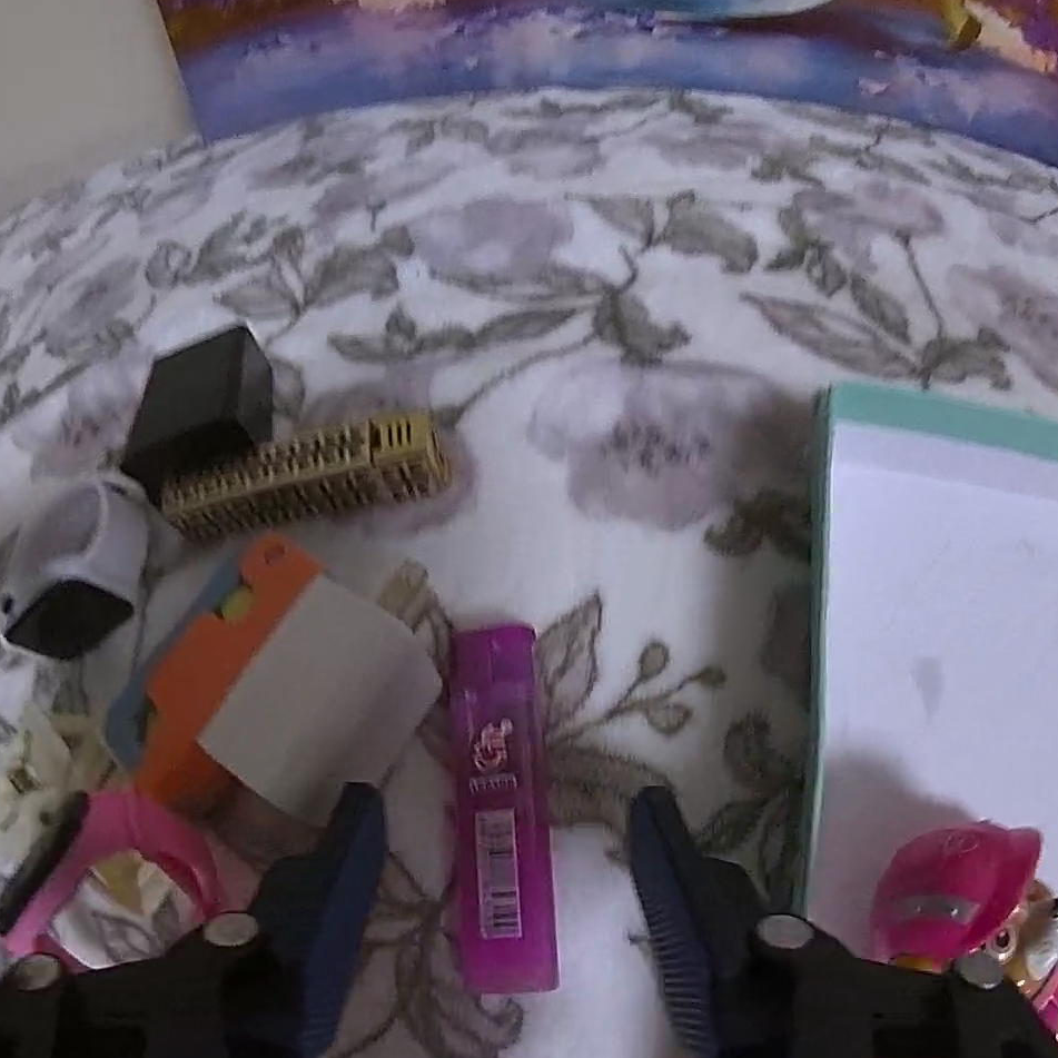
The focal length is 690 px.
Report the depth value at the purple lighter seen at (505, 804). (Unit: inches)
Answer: 5.2 in
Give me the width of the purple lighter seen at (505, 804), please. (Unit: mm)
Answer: 19 mm
